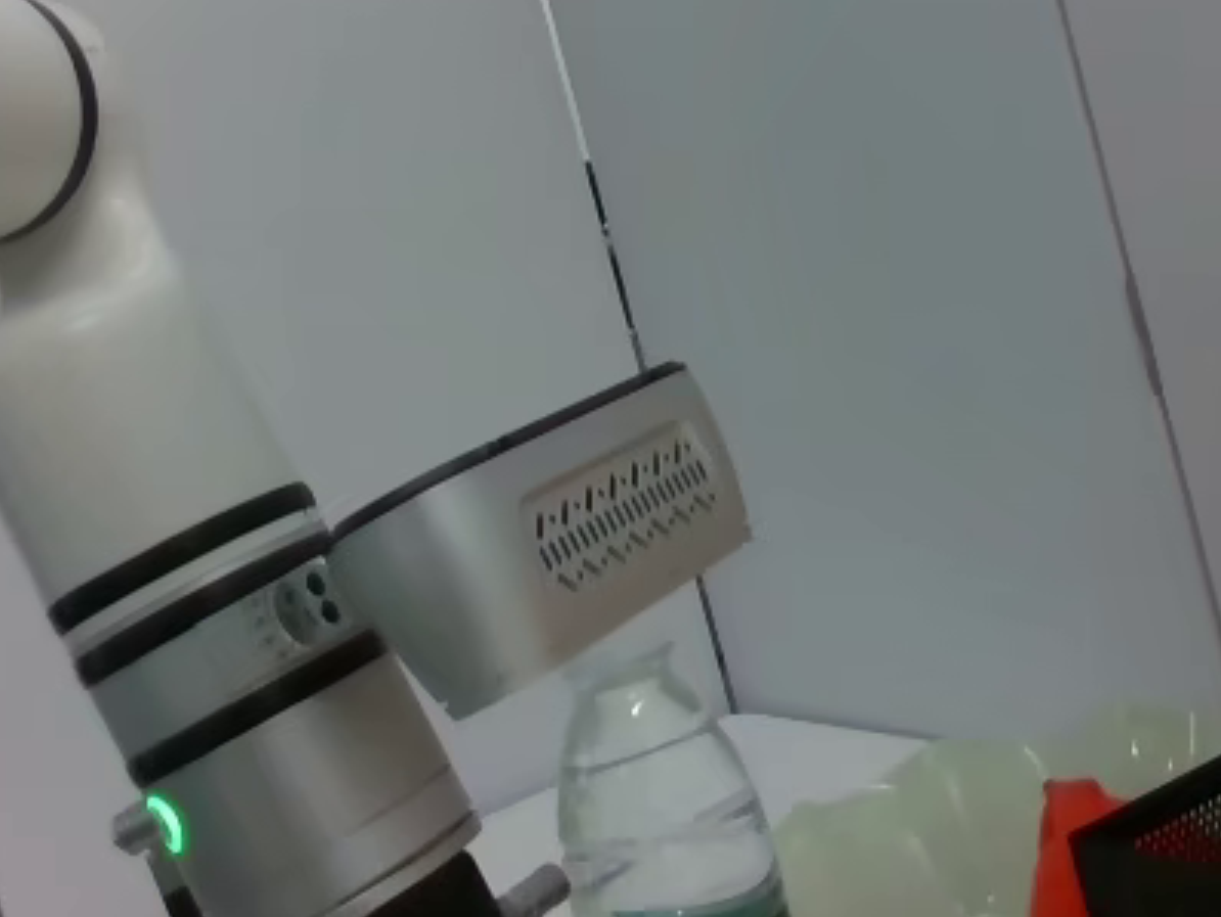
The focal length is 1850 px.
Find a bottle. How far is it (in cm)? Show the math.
Pixel: (670, 847)
Opposite edges: (572, 876), (768, 828)
Size in the image = √((768 − 572)² + (876 − 828)²) = 202 px
Actual size ≈ 5.6 cm
Depth = focal length × actual size ÷ size in the image = 1850 × 5.6 ÷ 202 = 51.3 cm
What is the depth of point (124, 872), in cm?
90.7
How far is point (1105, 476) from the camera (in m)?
0.772
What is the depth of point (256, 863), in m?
0.390
